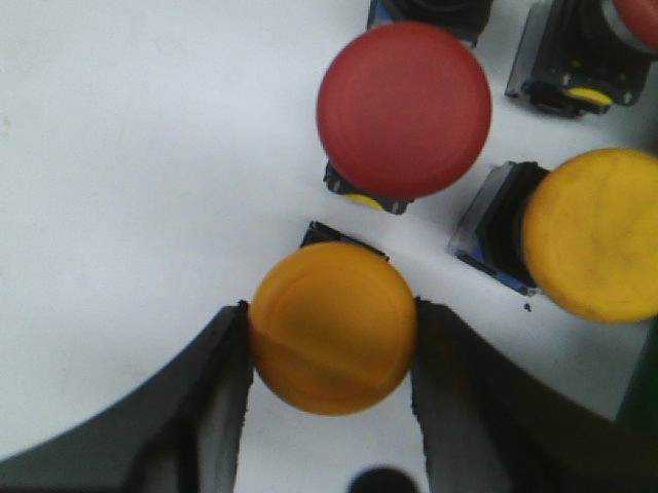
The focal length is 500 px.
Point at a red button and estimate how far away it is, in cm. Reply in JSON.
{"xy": [405, 97], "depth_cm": 10.9}
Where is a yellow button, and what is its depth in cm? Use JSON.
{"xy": [332, 312], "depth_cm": 11.1}
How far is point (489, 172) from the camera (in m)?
0.186
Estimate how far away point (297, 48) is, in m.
0.186
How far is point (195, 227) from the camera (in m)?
0.188
